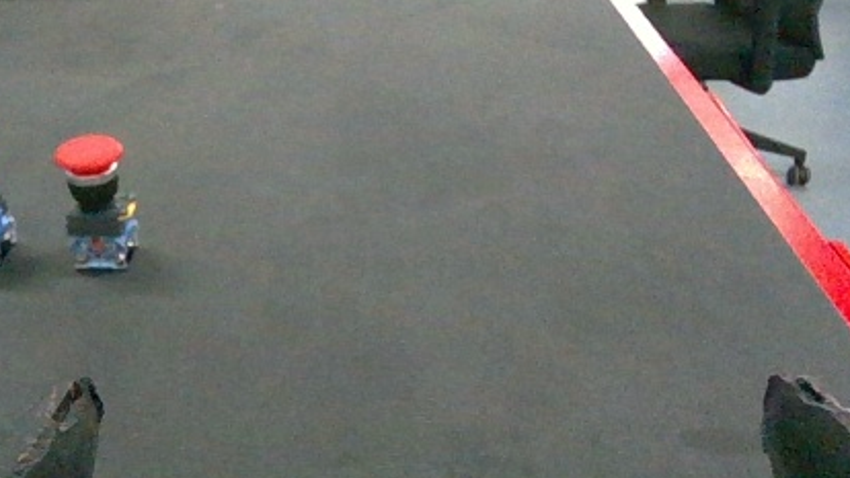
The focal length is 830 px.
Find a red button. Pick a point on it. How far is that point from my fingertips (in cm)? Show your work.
Where the fingertips would meet: at (428, 417), depth ≈ 10.1 cm
Red button: at (85, 154), depth ≈ 47.5 cm
Ahead = object depth - fingertip depth = 47.5 - 10.1 = 37.4 cm
Right of the fingertips ≈ -16.4 cm
Down from the fingertips ≈ -6.7 cm
Total distance = sqrt(ahead^2 + right^2 + down^2) = sqrt(37.4^2 + (-16.4)^2 + (-6.7)^2) = 41.4 cm
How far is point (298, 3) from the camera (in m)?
1.033
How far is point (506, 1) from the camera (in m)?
1.051
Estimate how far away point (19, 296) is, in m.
0.486
